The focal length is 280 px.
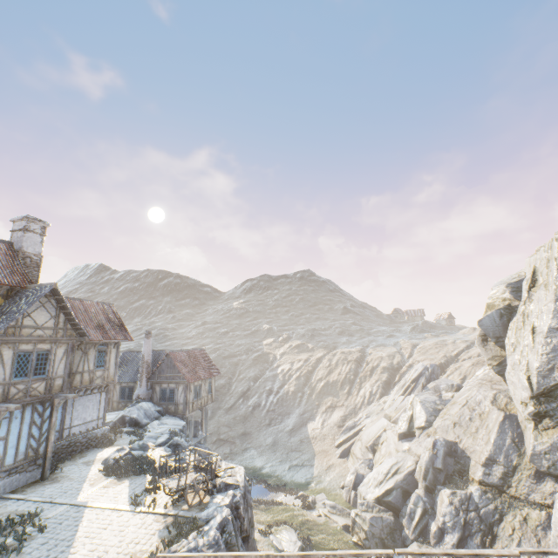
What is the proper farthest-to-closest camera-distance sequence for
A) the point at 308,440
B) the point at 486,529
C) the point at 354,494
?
1. the point at 308,440
2. the point at 354,494
3. the point at 486,529

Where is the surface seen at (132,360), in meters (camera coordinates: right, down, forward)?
(-16.27, 9.08, 31.08)

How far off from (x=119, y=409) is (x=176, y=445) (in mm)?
14110

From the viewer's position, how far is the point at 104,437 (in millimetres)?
19609

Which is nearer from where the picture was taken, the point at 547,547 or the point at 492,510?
the point at 547,547

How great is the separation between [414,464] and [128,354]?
31096 mm

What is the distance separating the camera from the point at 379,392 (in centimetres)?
4638

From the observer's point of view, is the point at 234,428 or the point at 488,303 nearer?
the point at 488,303

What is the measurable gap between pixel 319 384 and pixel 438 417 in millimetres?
28392

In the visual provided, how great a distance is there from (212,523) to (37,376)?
38.5 ft

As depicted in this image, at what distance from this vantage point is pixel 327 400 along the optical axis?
49281 millimetres

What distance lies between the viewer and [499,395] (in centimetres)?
2302

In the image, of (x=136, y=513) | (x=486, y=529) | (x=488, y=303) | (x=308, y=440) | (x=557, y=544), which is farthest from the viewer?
(x=308, y=440)

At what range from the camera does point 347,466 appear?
3362 centimetres

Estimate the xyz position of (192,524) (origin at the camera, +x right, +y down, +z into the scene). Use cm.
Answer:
(-315, 892, 1014)

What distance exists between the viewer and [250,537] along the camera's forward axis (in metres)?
11.8

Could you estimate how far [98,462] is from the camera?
16297 millimetres

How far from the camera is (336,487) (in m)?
30.3

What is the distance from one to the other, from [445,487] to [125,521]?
21.7 metres

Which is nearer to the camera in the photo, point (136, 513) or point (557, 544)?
point (136, 513)

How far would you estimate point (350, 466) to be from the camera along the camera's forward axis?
33.3 meters

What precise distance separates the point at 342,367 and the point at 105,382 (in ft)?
154

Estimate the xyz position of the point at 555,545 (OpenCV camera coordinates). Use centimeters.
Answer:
(1395, 1343, 1406)
